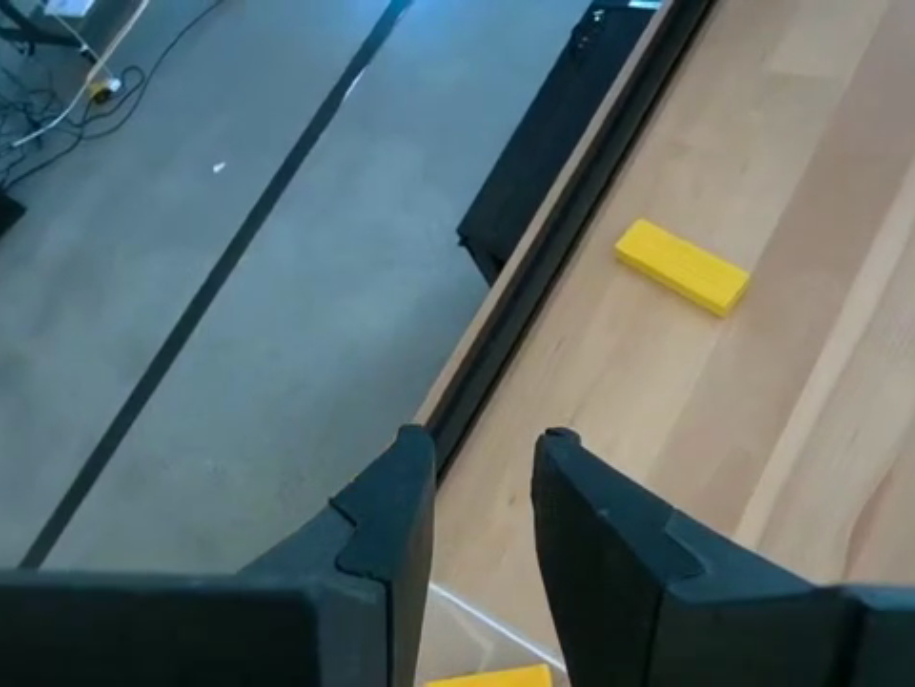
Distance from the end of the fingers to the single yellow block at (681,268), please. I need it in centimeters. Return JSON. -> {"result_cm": 28}
